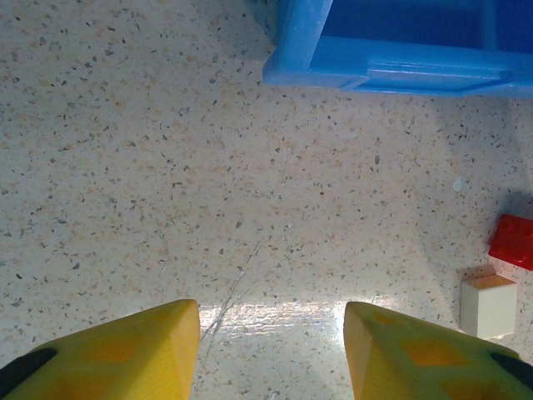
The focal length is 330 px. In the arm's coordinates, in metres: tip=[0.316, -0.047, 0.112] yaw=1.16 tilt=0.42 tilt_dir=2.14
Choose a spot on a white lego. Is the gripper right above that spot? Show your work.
White lego: at (489, 296)
Where the gripper would land: (231, 236)
Error right in the picture ≈ 0.173 m
Error up in the picture ≈ -0.049 m
Picture right, in the arm's axes = (cos(yaw), sin(yaw)) = (cos(1.16), sin(1.16)) = (0.399, 0.917)
Picture up, in the arm's axes = (-sin(yaw), cos(yaw)) = (-0.917, 0.399)
Move = error right * picture right + error up * picture up = 0.173 * (0.399, 0.917) + (-0.049) * (-0.917, 0.399) = (0.114, 0.139) m
New position = tip + move = (0.316, -0.047) + (0.114, 0.139) = (0.430, 0.092) m
Distance to move = sqrt(0.114^2 + 0.139^2) = 0.180 m
Lined up (within 0.02 m)? 0.180 >= 0.02, so no
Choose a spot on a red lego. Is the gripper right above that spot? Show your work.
Red lego: at (511, 246)
Where the gripper would land: (231, 236)
Error right in the picture ≈ 0.186 m
Error up in the picture ≈ -0.014 m
Picture right, in the arm's axes = (cos(yaw), sin(yaw)) = (cos(1.16), sin(1.16)) = (0.399, 0.917)
Picture up, in the arm's axes = (-sin(yaw), cos(yaw)) = (-0.917, 0.399)
Move = error right * picture right + error up * picture up = 0.186 * (0.399, 0.917) + (-0.014) * (-0.917, 0.399) = (0.087, 0.165) m
New position = tip + move = (0.316, -0.047) + (0.087, 0.165) = (0.403, 0.118) m
Distance to move = sqrt(0.087^2 + 0.165^2) = 0.187 m
Lined up (within 0.02 m)? 0.187 >= 0.02, so no
